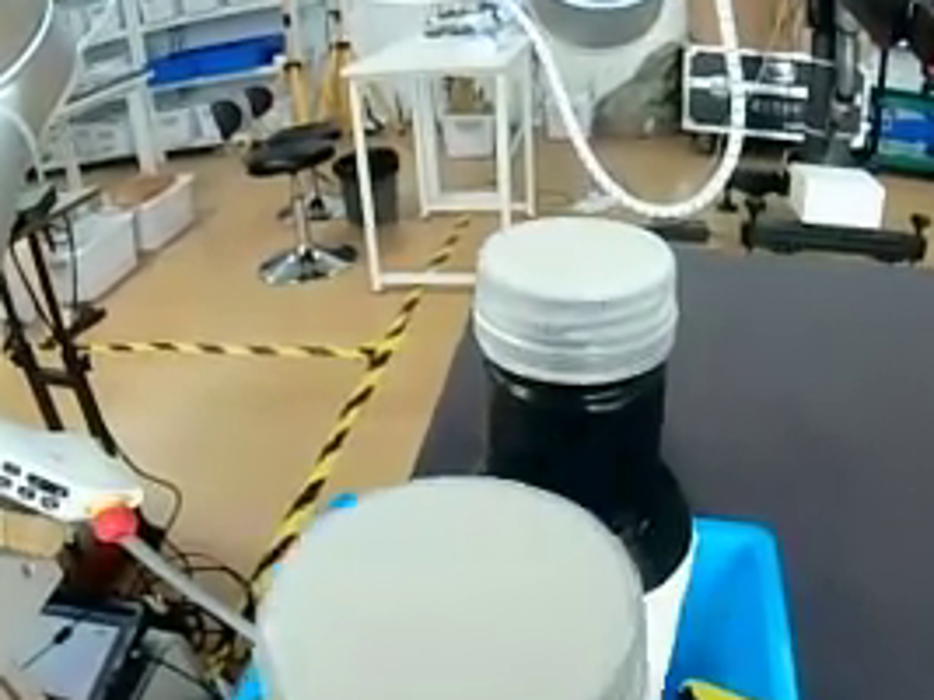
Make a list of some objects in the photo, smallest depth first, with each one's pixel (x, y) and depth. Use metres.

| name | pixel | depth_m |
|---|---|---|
| white table | [418, 64] | 1.975 |
| black stool | [295, 152] | 2.349 |
| white storage box | [103, 253] | 2.415 |
| white storage box | [169, 215] | 2.802 |
| white storage box | [460, 134] | 3.369 |
| blue plastic bin | [250, 54] | 3.522 |

